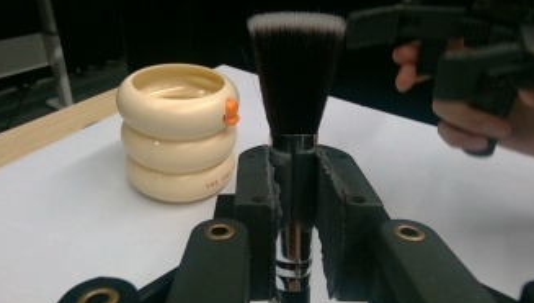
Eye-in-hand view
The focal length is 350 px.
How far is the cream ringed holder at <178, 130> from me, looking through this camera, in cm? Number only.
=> 26.8
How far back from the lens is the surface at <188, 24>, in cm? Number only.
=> 140.0
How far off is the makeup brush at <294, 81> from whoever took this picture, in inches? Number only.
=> 3.2
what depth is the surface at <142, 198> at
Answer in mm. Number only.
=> 316
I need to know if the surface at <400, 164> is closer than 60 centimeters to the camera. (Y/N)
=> Y
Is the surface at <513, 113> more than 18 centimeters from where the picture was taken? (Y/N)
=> Y
